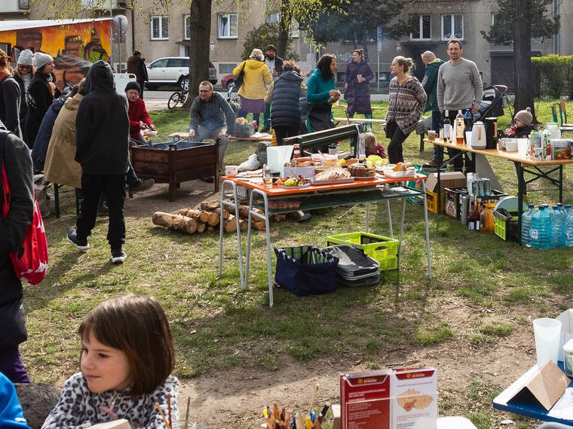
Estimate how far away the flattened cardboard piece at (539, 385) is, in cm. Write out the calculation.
Edges: (502, 404), (552, 360)
Physical size: about 23.2 cm
Apparent size = sqrt((552 - 502)^2 + (404 - 360)^2) = 67 px
Focal length: about 930 px
Depth = focal length * physical size / apparent size = 930 * 23.2 / 67 = 322.0 cm
